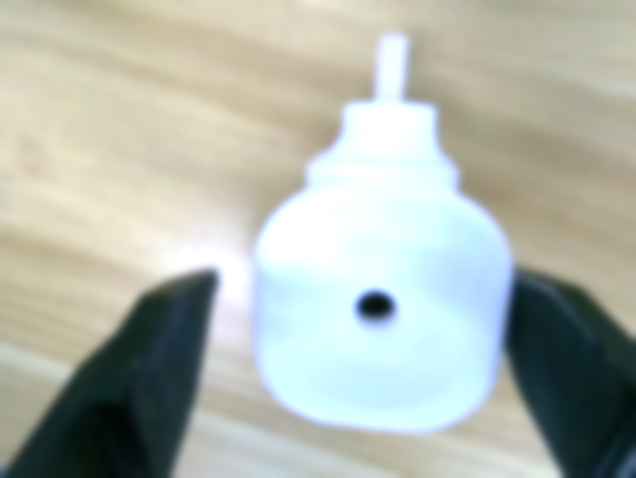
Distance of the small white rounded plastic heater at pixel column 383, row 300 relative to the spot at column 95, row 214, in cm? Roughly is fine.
roughly 9cm
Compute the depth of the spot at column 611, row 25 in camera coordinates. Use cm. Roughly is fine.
roughly 10cm
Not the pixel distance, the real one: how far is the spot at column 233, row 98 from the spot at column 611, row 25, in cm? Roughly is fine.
roughly 10cm
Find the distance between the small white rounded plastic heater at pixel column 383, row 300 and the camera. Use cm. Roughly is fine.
roughly 9cm
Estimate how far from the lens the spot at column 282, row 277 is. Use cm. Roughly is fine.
roughly 9cm
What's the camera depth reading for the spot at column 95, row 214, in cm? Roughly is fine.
roughly 12cm
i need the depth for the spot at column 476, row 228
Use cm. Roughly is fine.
roughly 8cm
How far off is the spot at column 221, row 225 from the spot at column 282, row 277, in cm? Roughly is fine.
roughly 4cm
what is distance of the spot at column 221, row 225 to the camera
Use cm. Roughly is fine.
roughly 12cm
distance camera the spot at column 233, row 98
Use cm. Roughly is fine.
roughly 11cm
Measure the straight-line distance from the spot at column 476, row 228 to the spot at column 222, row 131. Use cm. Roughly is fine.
roughly 7cm
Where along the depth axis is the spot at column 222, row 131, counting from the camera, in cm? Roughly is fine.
roughly 11cm
